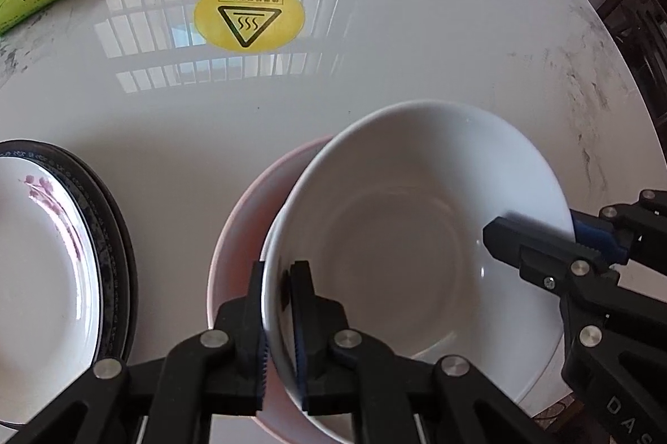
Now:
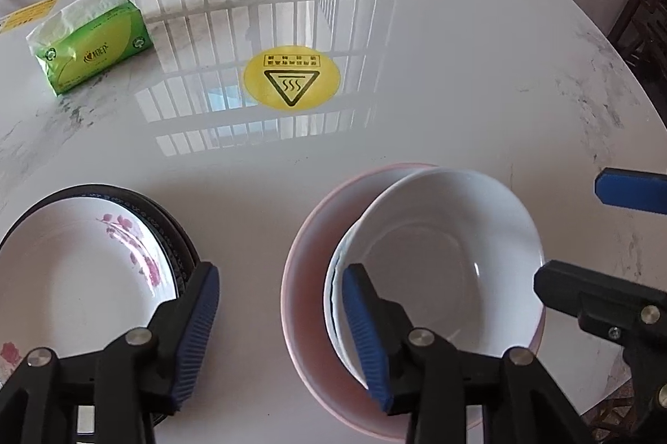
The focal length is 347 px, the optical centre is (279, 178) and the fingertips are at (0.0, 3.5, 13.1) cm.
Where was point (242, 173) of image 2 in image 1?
[184, 124]
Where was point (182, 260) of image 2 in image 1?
[107, 230]
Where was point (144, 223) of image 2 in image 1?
[65, 186]
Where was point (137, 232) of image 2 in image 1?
[58, 196]
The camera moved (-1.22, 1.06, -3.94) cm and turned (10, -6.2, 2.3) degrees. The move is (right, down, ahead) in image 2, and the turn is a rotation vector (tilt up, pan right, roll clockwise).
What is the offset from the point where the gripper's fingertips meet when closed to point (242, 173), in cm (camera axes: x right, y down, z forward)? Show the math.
Same point in image 1: (184, 124)
Lens distortion: too large to triangulate
Depth: about 28.7 cm
Right of the camera = (x - centre x) * depth / focal length = (242 - 279) * 28.7 / 347 = -3.1 cm
Down from the camera = (y - centre y) * depth / focal length = (173 - 178) * 28.7 / 347 = -0.4 cm
Offset = (right, down, depth) - fingertips = (-3.1, -0.4, 28.7) - (0.0, 3.5, 13.1) = (-3.1, -3.9, 15.6) cm
Would the fingertips close on that exact spot? no
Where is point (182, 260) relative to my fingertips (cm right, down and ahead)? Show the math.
Same point in image 1: (107, 230)
Lens distortion: large, but it has little effect on this depth
With the camera's turn undone = (107, 230) rotated by (-10, 6.2, -2.3) degrees = (149, 297)
Shift in y = 297 - 260 = 37 px
Pixels from centre = 297 - 178 = 119 px
Depth = (focal length * move down - pixels from centre * move ahead) / shift = (347 * 1.06 - 119 * (-3.94)) / 37 = (367.82 - (-468.86)) / 37 = 836.68 / 37 = 22.6 cm
Right of the camera: about -6.6 cm
Down from the camera: about 5.6 cm
Offset = (right, down, depth) - fingertips = (-6.6, 5.6, 22.6) - (0.0, 3.5, 13.1) = (-6.6, 2.1, 9.5) cm
Would the fingertips close on that exact spot? no
